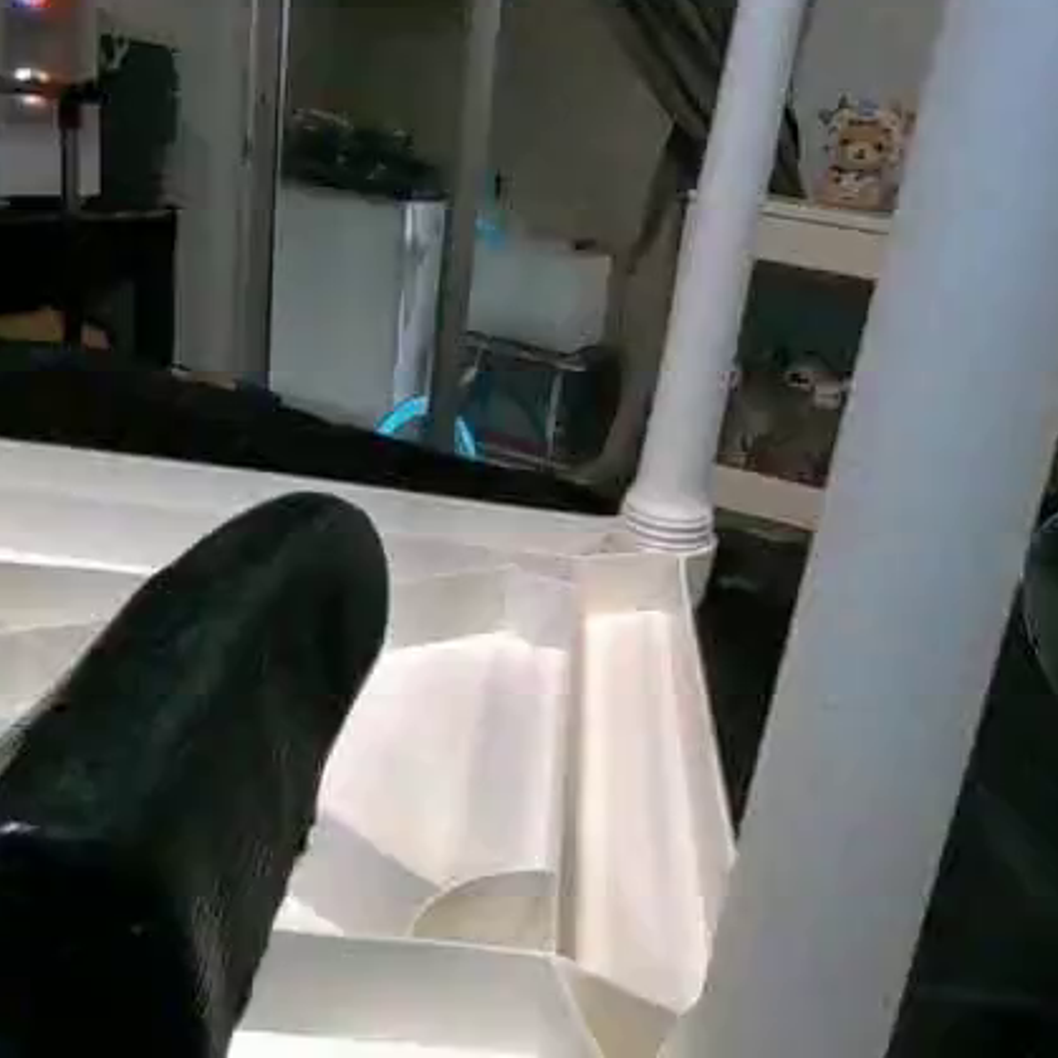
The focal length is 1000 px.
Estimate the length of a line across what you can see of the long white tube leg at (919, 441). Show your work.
Actual size ≈ 2.7 cm
Edge pixels: (847, 421), (1044, 477)
Size in pixels = √((1044 - 847)² + (477 - 421)²) = 205 px
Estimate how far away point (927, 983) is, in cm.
25.5
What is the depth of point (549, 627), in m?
0.419
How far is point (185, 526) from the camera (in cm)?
41.9
